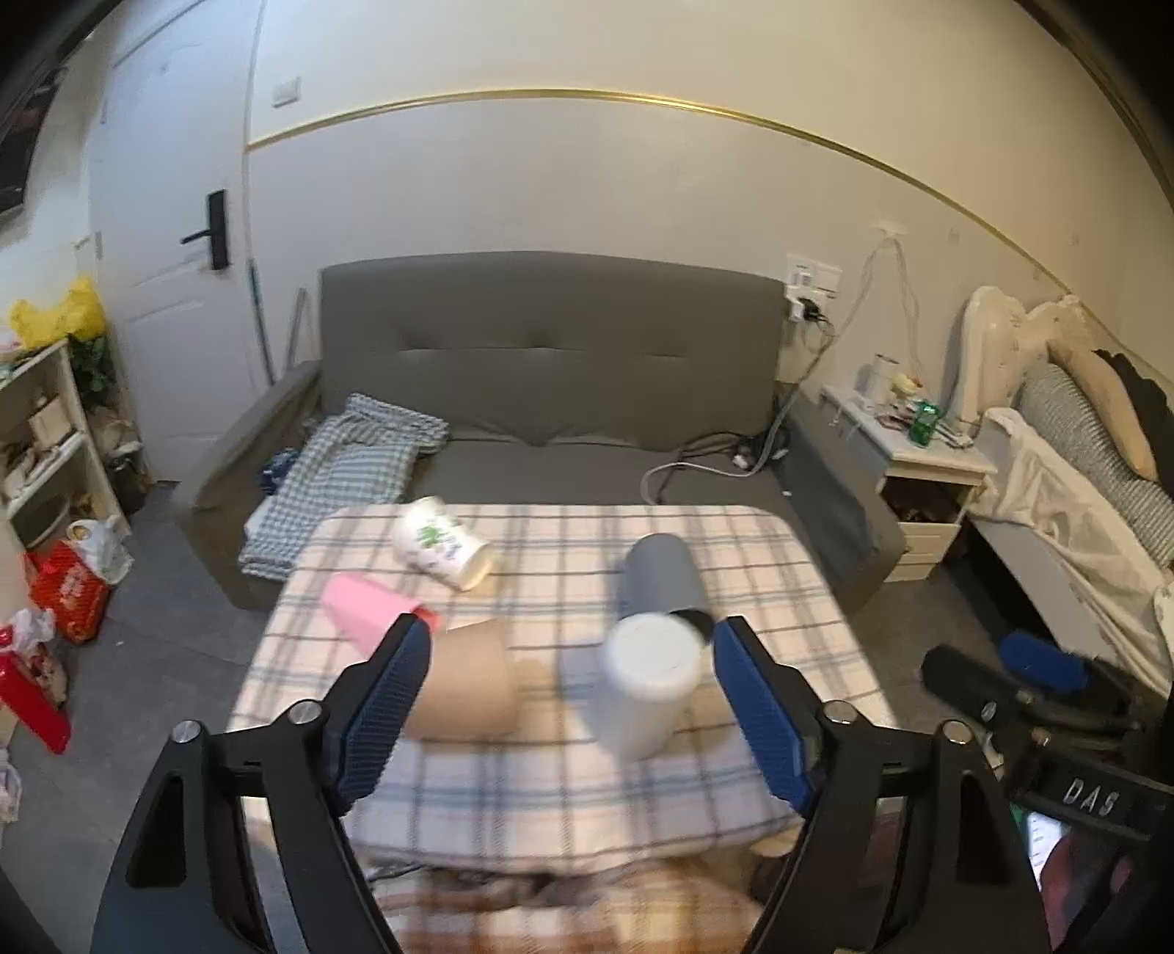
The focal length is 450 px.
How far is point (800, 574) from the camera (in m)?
0.47
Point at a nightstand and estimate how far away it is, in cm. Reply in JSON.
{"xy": [923, 475], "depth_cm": 86.6}
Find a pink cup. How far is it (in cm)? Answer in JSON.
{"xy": [356, 604], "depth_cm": 33.5}
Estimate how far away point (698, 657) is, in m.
0.26
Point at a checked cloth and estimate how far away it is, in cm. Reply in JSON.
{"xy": [536, 800], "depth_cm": 26.6}
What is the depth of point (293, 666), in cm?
33.0
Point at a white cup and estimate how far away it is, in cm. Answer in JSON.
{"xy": [430, 538], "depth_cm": 40.6}
